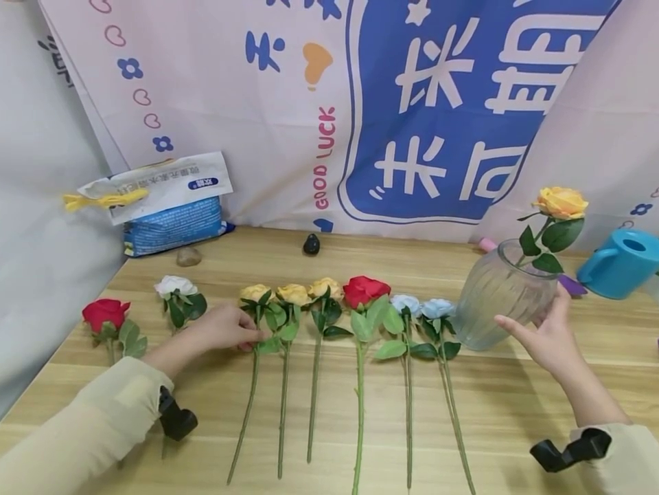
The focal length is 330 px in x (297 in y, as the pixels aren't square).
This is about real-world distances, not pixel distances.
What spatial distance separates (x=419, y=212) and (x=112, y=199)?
53.9 centimetres

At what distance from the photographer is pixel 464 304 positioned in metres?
0.47

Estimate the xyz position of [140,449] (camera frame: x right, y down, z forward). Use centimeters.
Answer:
(-21.4, 25.4, 38.0)

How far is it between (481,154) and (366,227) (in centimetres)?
27.2

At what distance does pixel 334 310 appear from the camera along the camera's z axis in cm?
53.7

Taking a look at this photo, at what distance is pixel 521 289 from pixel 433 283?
0.21 meters

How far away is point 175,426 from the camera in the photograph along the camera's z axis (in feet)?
1.17

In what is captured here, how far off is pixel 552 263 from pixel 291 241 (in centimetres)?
45.0

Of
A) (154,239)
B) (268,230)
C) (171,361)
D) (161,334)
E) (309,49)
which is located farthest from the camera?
(268,230)

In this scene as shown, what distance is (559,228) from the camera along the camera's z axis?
1.265 ft

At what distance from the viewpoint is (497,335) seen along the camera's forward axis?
0.46 metres

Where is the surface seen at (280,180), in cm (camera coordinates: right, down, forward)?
(-8.9, -13.6, 60.8)

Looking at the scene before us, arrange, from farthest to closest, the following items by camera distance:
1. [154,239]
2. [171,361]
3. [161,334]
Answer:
[154,239]
[161,334]
[171,361]

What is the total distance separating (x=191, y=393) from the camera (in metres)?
0.43

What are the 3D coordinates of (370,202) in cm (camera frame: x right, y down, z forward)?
(8.6, -10.4, 68.9)

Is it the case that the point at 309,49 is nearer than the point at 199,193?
Yes

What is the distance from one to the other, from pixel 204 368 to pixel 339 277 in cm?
26.7

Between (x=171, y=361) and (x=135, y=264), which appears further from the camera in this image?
(x=135, y=264)

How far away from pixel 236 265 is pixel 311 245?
14.5 centimetres

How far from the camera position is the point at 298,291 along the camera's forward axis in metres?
0.53

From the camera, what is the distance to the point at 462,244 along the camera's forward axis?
2.365 feet

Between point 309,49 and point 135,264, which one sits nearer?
point 309,49

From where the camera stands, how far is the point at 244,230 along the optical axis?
703 millimetres
